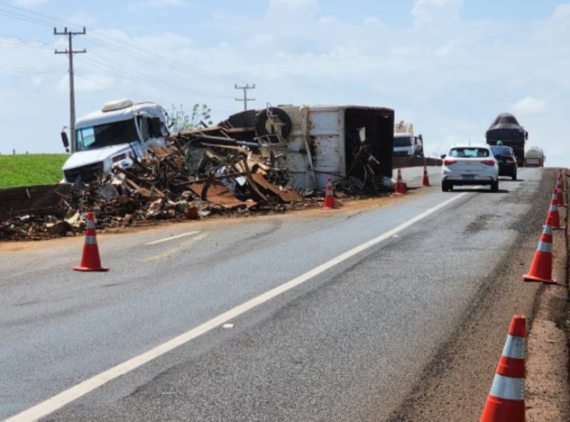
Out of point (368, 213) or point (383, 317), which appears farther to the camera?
point (368, 213)

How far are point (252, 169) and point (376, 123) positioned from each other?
6.07 meters

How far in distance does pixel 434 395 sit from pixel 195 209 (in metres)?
16.7

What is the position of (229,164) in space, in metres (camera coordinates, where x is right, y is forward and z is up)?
(-1.56, 26.81, 1.33)

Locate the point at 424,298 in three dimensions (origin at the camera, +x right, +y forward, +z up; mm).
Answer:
(1540, 10508, -969)

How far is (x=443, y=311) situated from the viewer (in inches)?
384

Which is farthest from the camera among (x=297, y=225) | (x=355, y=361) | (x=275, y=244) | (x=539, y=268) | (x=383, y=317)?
(x=297, y=225)

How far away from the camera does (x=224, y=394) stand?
21.2 ft

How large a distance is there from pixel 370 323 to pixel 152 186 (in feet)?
53.0

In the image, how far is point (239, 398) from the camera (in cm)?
635

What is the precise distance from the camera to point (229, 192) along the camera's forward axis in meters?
25.2

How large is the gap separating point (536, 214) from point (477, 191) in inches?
389

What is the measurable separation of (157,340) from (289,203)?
59.1 feet

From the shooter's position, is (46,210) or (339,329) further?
(46,210)

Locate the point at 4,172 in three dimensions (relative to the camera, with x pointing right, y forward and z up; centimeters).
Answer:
(-1902, 6450, 261)

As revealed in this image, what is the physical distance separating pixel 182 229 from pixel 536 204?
10.7m

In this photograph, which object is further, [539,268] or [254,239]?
[254,239]

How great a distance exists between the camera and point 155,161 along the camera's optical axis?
2559 cm

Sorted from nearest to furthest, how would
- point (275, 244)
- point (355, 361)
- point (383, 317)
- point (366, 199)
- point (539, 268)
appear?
point (355, 361) < point (383, 317) < point (539, 268) < point (275, 244) < point (366, 199)

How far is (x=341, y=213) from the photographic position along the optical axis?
23.2 meters

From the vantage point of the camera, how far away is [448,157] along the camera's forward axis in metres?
31.2

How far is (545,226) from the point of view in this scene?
12.3 m

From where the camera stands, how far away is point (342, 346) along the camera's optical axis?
804 centimetres
